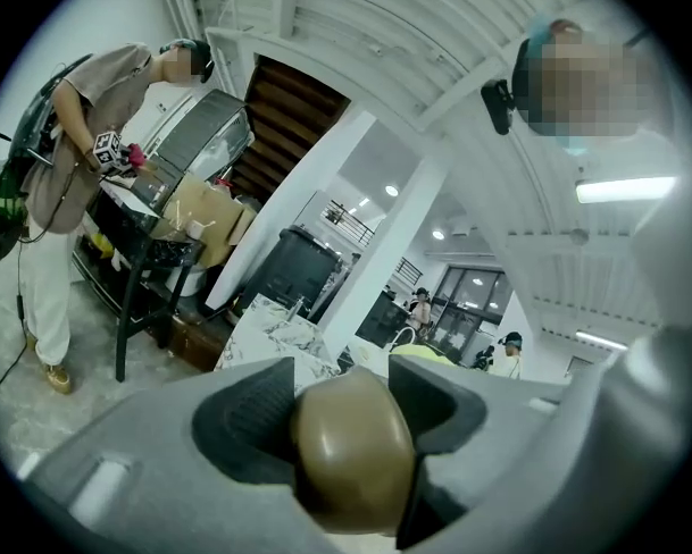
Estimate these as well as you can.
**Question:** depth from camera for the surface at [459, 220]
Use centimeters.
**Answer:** Approximately 492.7 centimeters.

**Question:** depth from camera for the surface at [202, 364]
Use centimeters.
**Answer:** Approximately 93.2 centimeters.

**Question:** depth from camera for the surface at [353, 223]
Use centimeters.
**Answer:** Approximately 653.5 centimeters.

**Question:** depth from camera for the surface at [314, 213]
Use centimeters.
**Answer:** Approximately 251.2 centimeters.

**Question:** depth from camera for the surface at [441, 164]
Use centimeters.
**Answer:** Approximately 130.9 centimeters.

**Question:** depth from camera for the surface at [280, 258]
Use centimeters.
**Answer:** Approximately 133.2 centimeters.

